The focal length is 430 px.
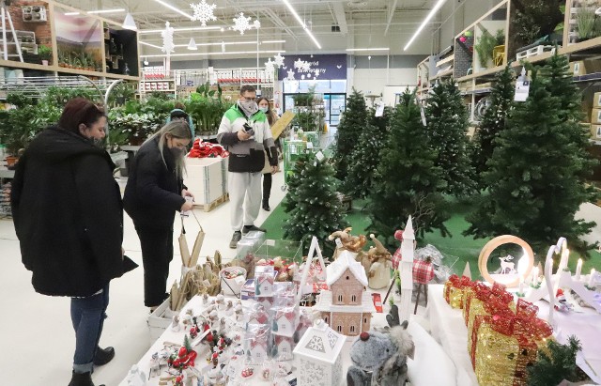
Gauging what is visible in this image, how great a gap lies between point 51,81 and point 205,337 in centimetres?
624

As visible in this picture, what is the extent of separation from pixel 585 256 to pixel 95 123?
3493 mm

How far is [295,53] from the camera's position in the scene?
880 inches

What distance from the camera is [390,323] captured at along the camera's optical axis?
1.77m

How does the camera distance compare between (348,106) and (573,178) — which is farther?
(348,106)

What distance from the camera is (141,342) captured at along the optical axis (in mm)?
2691

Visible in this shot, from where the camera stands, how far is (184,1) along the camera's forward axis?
1627 centimetres

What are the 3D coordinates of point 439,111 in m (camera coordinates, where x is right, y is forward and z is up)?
(1.89, 5.84, 1.11)

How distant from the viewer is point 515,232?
133 inches

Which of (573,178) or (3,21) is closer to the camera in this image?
(573,178)

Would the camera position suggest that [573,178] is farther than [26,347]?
Yes

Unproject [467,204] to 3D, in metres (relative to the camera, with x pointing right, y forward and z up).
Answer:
(2.44, 6.31, -0.16)

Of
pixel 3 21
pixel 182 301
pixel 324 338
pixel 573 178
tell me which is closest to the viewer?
pixel 324 338

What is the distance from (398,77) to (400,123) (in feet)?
64.2

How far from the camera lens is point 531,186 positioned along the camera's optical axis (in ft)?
10.9

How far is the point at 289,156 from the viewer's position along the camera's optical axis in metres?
6.98

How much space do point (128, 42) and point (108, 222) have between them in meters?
8.44

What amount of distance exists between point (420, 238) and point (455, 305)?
2.41 m

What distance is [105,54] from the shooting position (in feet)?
28.3

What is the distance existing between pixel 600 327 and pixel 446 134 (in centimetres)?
429

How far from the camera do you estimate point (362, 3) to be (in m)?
16.0

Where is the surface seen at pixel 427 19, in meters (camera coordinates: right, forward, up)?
(3.79, 12.85, 5.17)

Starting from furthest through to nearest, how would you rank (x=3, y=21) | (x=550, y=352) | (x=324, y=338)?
1. (x=3, y=21)
2. (x=324, y=338)
3. (x=550, y=352)
